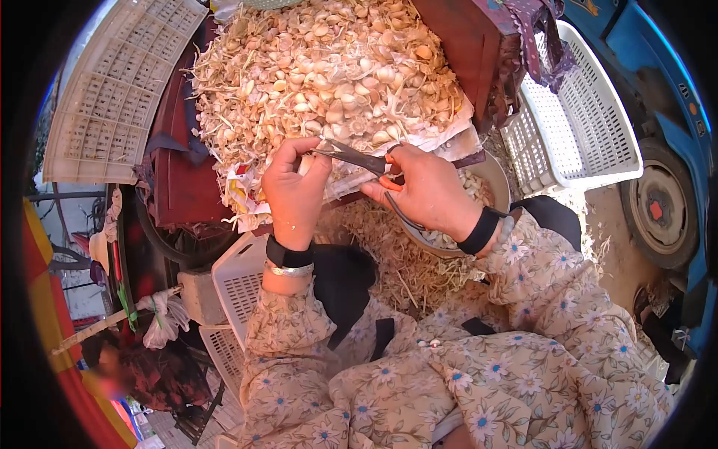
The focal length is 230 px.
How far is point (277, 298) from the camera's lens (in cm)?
24.2

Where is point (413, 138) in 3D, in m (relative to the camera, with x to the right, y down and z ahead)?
(0.062, -0.137, 0.328)

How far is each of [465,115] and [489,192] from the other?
1.115 feet

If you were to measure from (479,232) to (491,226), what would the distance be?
15 millimetres

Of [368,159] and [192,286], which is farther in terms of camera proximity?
[192,286]

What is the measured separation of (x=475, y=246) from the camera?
0.766 ft

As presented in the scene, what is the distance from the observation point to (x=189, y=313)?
63.0 centimetres

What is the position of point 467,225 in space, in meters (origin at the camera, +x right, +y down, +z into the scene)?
(0.101, -0.004, 0.230)

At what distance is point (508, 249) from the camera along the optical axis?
21.1 cm

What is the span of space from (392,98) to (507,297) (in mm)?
304

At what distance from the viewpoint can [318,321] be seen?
271mm

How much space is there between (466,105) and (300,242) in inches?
11.55

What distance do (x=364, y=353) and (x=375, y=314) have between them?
77 mm

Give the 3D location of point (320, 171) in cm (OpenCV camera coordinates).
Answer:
(-5.4, -5.9, 22.8)

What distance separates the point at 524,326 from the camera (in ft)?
0.786

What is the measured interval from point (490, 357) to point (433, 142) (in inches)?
11.48

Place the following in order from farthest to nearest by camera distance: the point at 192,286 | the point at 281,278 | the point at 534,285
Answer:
the point at 192,286, the point at 281,278, the point at 534,285

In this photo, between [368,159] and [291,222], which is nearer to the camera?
[291,222]

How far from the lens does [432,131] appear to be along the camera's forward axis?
0.319 metres

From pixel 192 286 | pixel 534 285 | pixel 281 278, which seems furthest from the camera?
pixel 192 286

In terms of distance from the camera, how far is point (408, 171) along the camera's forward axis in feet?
0.807

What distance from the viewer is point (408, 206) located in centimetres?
24.6
